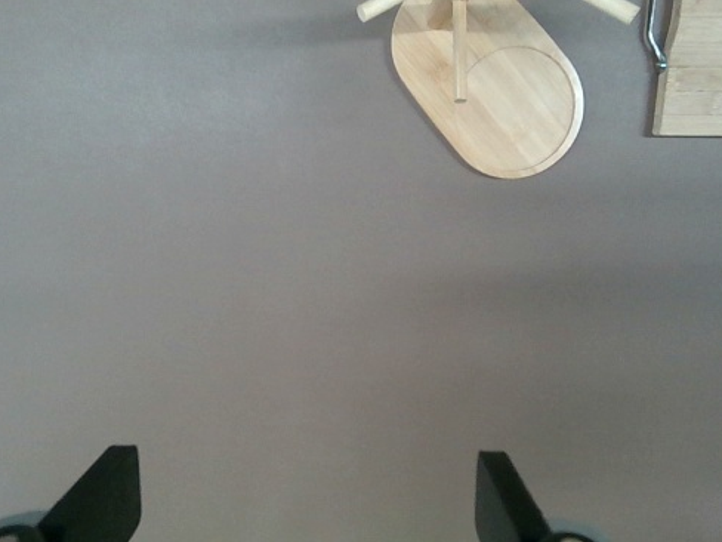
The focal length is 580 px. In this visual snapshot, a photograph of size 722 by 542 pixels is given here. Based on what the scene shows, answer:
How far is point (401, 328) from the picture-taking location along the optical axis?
63.4 centimetres

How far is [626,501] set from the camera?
27.01 inches

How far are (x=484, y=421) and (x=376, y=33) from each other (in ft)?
1.430

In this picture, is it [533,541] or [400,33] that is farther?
[400,33]

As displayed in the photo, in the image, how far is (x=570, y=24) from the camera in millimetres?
561

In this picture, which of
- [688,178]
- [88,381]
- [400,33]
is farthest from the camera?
[88,381]

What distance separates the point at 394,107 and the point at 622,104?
0.229 m

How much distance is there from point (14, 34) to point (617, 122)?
0.613 meters

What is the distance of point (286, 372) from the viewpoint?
645 millimetres

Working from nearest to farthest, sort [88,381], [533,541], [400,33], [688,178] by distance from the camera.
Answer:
[533,541]
[400,33]
[688,178]
[88,381]

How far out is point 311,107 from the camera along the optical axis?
0.577 m

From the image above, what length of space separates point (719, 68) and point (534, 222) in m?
0.223

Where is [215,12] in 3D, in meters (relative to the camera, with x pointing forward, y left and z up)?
(0.555, 0.143, 0.254)

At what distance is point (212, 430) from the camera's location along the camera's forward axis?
26.04 inches

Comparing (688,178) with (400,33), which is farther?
(688,178)

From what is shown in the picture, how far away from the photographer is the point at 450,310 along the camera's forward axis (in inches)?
24.75

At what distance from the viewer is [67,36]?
558mm

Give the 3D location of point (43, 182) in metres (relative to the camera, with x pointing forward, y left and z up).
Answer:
(0.592, 0.335, 0.093)

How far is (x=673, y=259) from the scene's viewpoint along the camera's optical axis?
0.617 m

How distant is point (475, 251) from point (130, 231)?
368 millimetres

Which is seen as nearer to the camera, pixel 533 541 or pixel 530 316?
pixel 533 541

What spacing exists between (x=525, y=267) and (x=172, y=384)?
0.414m

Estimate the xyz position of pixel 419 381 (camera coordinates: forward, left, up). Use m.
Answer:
(0.649, -0.065, -0.124)
